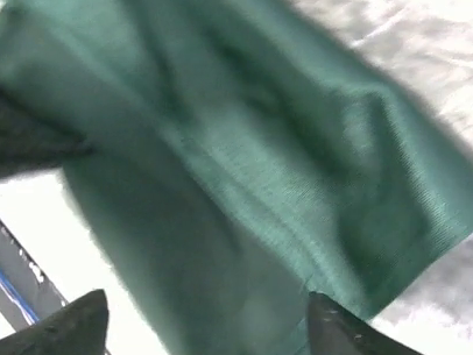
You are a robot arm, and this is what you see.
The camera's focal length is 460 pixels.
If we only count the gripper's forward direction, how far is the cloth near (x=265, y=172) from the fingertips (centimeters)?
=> 6.1
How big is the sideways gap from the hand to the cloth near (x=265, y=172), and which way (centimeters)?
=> 2.3 right
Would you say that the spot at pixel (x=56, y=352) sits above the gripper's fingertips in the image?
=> no
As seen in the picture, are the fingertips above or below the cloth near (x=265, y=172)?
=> below
